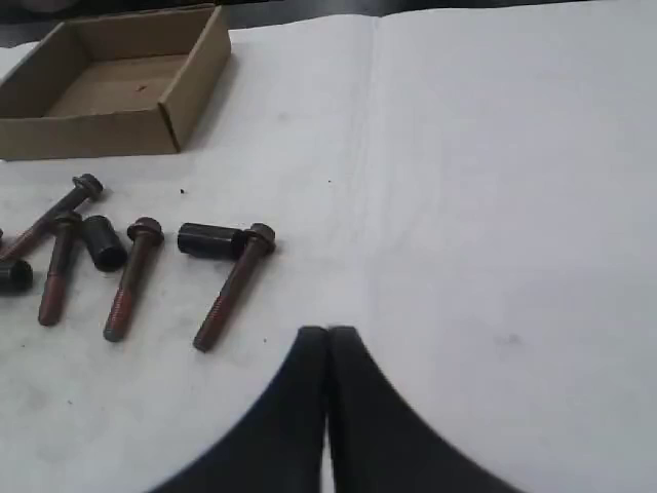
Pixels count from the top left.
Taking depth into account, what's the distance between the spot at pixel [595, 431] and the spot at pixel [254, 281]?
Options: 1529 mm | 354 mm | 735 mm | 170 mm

170 mm

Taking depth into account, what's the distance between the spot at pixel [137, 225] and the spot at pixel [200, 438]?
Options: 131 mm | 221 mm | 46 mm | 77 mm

131 mm

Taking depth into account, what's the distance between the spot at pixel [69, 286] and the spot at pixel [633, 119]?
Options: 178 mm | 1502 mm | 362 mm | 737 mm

362 mm

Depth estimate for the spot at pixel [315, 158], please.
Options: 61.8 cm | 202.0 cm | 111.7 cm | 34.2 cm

34.2 cm

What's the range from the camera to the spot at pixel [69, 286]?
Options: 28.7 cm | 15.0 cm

28.7 cm

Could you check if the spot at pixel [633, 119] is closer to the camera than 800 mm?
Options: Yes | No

Yes

